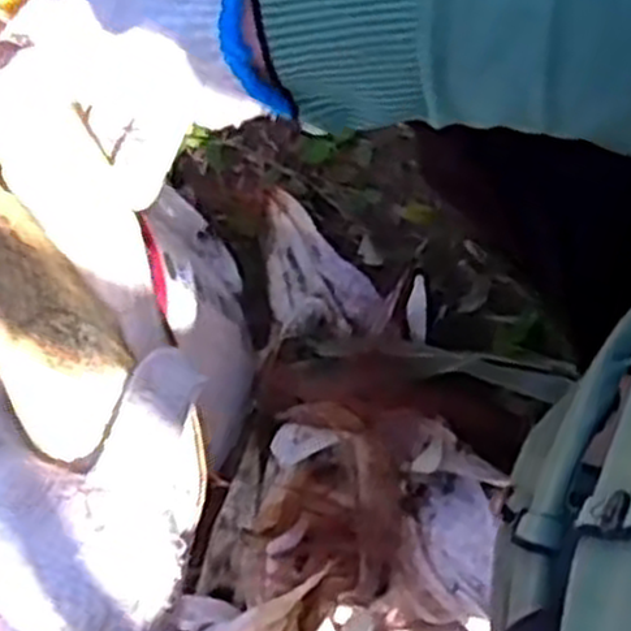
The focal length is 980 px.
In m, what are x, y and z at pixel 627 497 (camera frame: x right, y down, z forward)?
(0.085, 0.050, 0.265)

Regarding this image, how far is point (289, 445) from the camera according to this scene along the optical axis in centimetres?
81.4

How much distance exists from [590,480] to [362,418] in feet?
1.596

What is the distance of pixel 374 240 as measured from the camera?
82.9cm

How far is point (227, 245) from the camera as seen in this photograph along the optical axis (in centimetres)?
90.3

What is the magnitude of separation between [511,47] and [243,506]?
571 mm

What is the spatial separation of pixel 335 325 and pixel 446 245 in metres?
0.126

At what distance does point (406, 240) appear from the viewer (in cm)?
82.5

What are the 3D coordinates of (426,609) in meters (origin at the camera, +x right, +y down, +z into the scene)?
(0.090, 0.229, 0.802)

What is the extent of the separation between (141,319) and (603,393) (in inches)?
7.65

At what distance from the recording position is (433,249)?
0.822 m

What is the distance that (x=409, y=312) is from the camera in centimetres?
82.6

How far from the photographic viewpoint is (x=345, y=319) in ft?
2.834

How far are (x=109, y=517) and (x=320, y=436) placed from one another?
16.72 inches

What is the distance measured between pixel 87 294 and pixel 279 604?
394 mm

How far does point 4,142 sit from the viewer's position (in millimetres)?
444

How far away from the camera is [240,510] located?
0.851m

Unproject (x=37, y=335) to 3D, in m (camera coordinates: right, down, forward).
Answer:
(-0.109, 0.006, 0.420)
